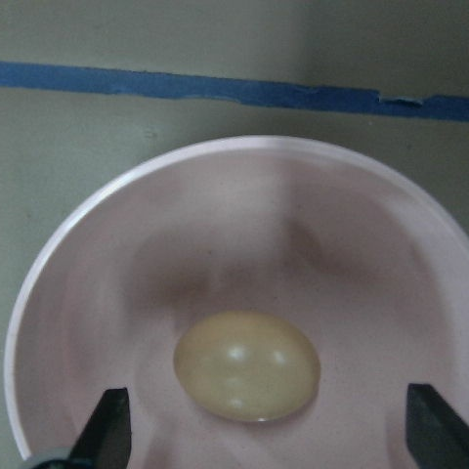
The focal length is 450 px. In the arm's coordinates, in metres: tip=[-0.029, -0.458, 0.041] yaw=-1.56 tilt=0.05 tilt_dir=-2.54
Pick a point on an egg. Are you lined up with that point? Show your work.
Egg: at (244, 363)
Spot straight below the gripper: (262, 390)
Error right in the picture ≈ -0.007 m
Error up in the picture ≈ 0.010 m
Picture right, in the arm's axes = (cos(yaw), sin(yaw)) = (cos(-1.56), sin(-1.56)) = (0.011, -1.000)
Picture up, in the arm's axes = (-sin(yaw), cos(yaw)) = (1.000, 0.011)
Move = error right × picture right + error up × picture up = -0.007 × (0.011, -1.000) + 0.010 × (1.000, 0.011) = (0.010, 0.007) m
Target = tip + move = (-0.029, -0.458) + (0.010, 0.007) = (-0.019, -0.451) m
Length of the move = √(0.010² + 0.007²) = 0.012 m
Lined up (within 0.02 m)? 0.012 < 0.02, so yes
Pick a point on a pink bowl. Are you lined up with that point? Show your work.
Pink bowl: at (301, 230)
Spot straight below the gripper: (262, 390)
Error right in the picture ≈ 0.019 m
Error up in the picture ≈ 0.055 m
Picture right, in the arm's axes = (cos(yaw), sin(yaw)) = (cos(-1.56), sin(-1.56)) = (0.011, -1.000)
Picture up, in the arm's axes = (-sin(yaw), cos(yaw)) = (1.000, 0.011)
Move = error right × picture right + error up × picture up = 0.019 × (0.011, -1.000) + 0.055 × (1.000, 0.011) = (0.055, -0.018) m
Target = tip + move = (-0.029, -0.458) + (0.055, -0.018) = (0.026, -0.476) m
Length of the move = √(0.055² + (-0.018)²) = 0.058 m
Lined up (within 0.02 m)? 0.058 ≥ 0.02, so no
